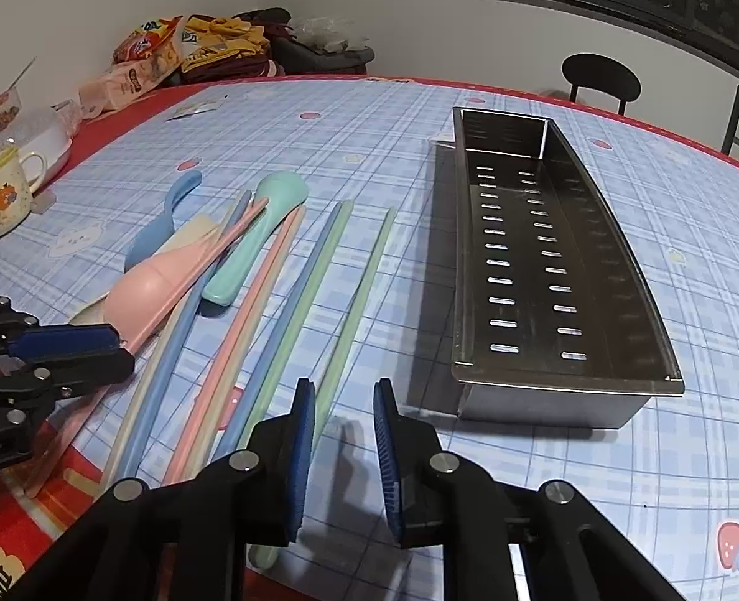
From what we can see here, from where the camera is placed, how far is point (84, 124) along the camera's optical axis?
23.67 inches

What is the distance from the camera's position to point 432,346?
183 millimetres

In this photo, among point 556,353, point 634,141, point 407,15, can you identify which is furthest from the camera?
point 407,15

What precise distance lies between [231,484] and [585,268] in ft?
0.75

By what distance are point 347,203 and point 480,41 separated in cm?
114.5

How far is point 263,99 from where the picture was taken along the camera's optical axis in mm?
505

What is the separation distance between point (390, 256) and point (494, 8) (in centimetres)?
120.6

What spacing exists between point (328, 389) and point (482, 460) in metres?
0.07

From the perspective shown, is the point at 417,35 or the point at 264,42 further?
the point at 417,35

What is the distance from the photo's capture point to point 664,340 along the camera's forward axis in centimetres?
12.6

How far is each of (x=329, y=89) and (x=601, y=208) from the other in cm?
46.0

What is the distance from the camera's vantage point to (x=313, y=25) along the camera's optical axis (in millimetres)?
930

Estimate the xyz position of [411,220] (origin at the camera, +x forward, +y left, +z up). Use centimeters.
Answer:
(25.7, -2.9, 5.4)

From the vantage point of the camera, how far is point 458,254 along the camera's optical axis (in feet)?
0.55

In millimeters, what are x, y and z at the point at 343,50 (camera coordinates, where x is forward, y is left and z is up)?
(968, 67, 745)

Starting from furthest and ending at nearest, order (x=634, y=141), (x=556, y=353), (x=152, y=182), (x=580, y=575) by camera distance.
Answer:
(x=634, y=141) > (x=152, y=182) > (x=556, y=353) > (x=580, y=575)

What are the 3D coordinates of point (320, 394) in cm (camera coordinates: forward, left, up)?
(16.6, 2.2, -4.2)

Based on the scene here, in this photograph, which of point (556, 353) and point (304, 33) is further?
point (304, 33)

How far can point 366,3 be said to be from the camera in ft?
3.36

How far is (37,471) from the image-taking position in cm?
12.2

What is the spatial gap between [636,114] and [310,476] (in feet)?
4.75

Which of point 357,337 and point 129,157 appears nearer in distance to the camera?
point 357,337

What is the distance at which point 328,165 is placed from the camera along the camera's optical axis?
12.70 inches
